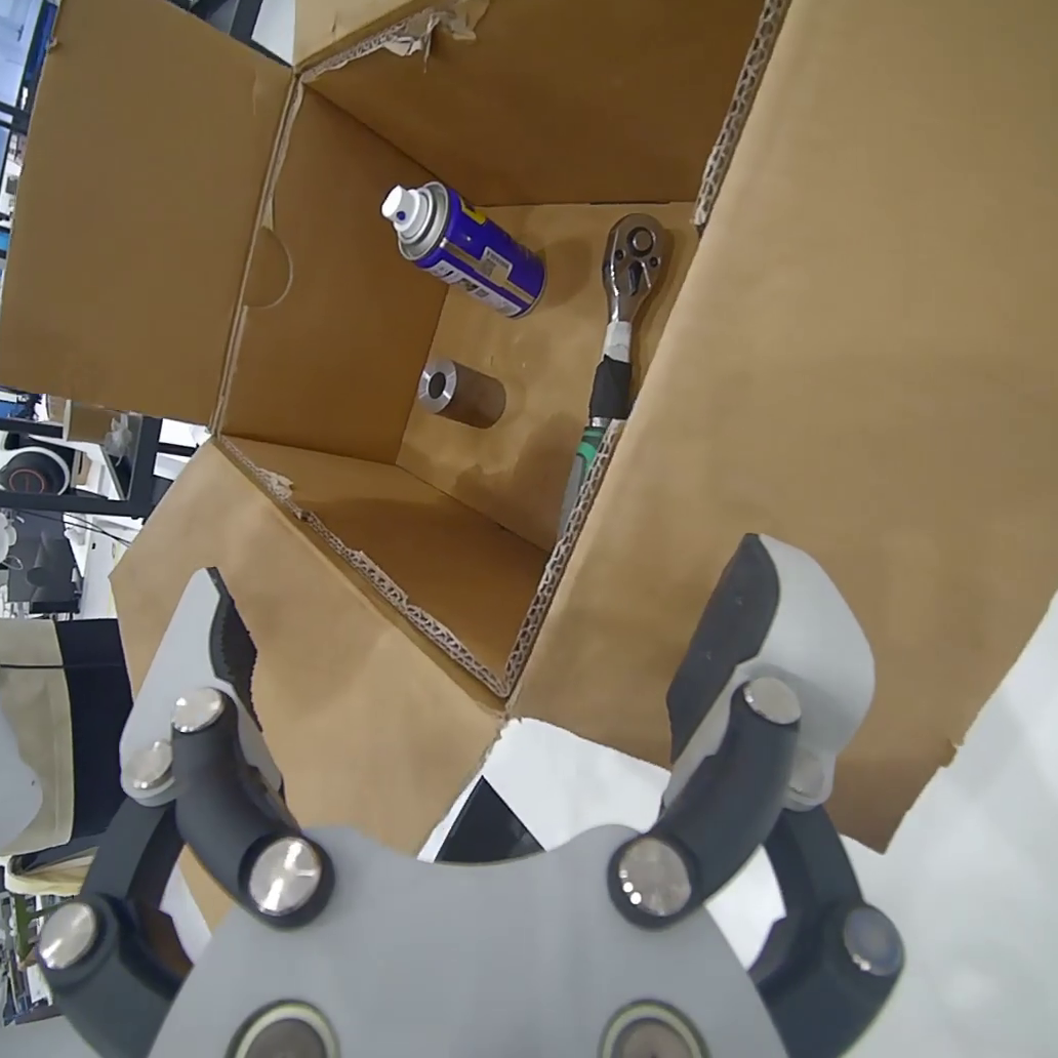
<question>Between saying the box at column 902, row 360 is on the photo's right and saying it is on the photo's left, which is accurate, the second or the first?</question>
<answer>the first</answer>
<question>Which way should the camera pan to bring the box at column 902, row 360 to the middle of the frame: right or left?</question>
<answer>right</answer>
